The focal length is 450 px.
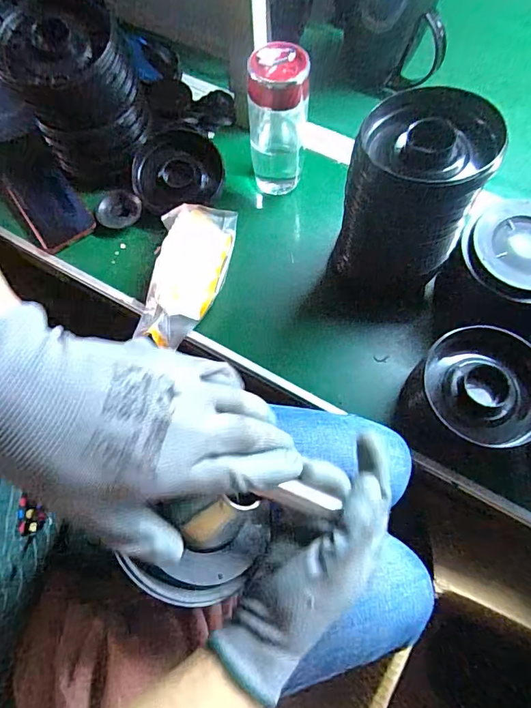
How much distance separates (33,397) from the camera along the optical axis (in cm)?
20.2

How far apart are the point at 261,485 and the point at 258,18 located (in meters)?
1.031

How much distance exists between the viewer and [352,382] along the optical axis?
0.532m

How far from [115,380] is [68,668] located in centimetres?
26.0

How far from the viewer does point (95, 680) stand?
330 mm

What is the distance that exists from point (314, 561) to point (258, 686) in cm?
7.8

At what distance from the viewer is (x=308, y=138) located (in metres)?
0.656

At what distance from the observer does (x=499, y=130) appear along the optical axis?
39.7 cm

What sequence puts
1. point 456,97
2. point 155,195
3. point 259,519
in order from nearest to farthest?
1. point 259,519
2. point 456,97
3. point 155,195

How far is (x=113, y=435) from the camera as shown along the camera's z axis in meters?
0.208

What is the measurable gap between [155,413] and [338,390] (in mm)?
341

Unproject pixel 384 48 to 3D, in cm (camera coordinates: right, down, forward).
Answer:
(18.6, -47.8, 70.9)

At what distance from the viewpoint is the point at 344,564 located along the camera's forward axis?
0.280 metres

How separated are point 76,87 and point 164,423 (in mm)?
491

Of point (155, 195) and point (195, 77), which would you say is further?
point (195, 77)

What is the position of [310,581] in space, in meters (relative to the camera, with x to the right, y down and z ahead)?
(0.028, 0.142, 0.284)

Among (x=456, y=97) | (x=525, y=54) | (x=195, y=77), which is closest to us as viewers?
(x=456, y=97)

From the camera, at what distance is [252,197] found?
631 millimetres

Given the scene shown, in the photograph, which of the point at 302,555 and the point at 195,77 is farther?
the point at 195,77

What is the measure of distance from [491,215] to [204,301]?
1.081 ft

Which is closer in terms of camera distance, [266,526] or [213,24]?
[266,526]

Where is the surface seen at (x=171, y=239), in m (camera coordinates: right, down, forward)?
(-0.114, -0.140, 0.553)

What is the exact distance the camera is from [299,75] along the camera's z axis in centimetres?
47.7
